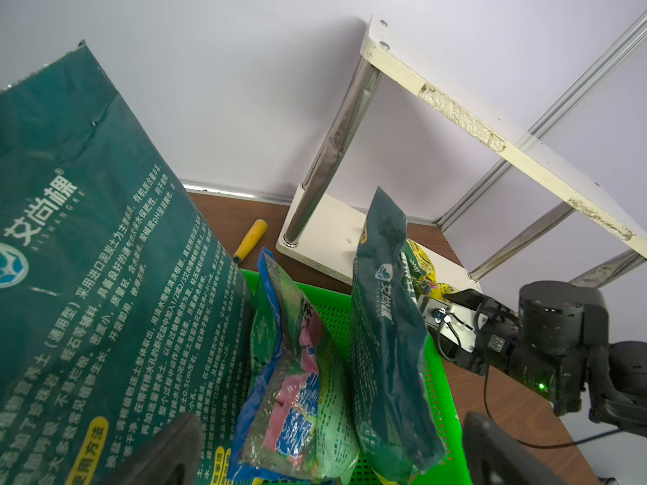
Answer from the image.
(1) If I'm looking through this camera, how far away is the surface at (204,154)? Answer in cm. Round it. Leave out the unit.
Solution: 51
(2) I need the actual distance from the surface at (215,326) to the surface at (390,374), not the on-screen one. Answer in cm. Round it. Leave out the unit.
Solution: 14
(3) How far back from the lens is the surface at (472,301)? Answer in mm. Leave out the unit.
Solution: 383
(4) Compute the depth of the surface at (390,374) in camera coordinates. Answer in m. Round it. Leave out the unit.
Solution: 0.19
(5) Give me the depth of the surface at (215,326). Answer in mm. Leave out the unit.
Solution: 213
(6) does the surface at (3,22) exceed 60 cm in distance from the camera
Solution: nope
